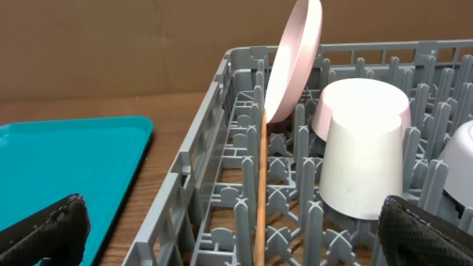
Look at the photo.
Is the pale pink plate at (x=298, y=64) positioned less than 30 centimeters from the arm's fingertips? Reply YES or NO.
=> YES
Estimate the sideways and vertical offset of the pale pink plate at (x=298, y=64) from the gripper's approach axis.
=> right: 7.0 centimeters / down: 3.2 centimeters
